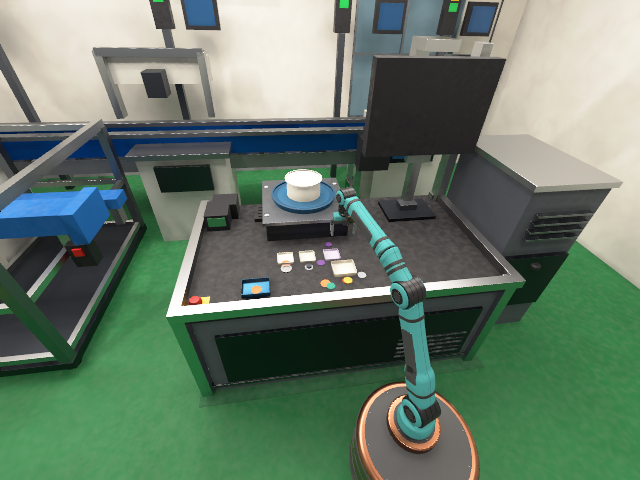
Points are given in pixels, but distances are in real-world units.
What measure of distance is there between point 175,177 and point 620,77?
14.630 ft

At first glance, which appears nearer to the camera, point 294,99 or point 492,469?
point 492,469

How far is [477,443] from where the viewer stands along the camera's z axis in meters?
1.87

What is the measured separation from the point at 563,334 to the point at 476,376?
3.148 feet

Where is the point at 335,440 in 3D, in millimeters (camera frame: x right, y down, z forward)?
(95, 1233, 1862)

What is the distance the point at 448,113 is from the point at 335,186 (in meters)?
0.92

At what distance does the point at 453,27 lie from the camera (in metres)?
3.66

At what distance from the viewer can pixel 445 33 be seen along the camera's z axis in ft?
12.08

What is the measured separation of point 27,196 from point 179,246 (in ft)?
4.24

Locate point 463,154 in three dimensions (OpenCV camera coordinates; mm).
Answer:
(1120, -668, 2363)

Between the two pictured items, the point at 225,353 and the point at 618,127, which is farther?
the point at 618,127

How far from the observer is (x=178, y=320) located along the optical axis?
4.979ft

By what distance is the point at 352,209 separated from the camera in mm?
1422

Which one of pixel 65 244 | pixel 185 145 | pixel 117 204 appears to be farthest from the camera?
pixel 185 145

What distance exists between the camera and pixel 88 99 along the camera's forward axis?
3945mm

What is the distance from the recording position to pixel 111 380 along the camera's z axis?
211.4 cm

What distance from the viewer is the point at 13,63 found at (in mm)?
3607

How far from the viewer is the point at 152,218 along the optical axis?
12.066ft

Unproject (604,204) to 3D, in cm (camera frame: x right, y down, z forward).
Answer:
(302.8, -37.8, 322.0)

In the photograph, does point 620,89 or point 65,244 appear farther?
point 620,89

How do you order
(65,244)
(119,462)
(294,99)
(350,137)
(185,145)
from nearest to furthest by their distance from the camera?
(119,462) → (65,244) → (185,145) → (350,137) → (294,99)

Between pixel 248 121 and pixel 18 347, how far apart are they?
2.69 metres

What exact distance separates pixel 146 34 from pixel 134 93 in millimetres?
736
